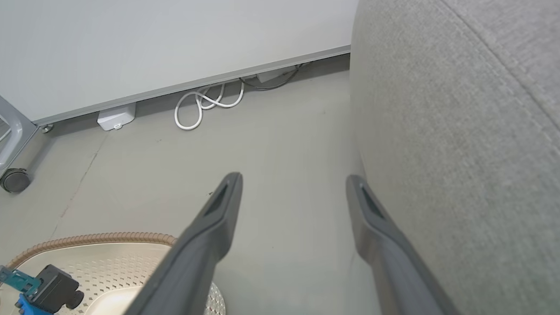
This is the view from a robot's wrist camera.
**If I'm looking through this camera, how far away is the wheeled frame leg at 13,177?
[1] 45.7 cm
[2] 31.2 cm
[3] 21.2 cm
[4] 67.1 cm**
[4]

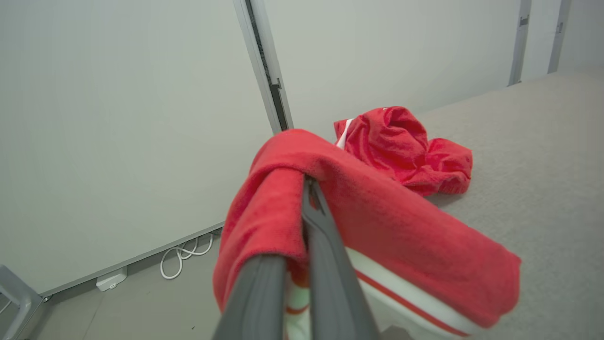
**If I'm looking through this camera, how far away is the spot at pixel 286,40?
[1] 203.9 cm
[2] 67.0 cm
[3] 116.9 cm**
[2]

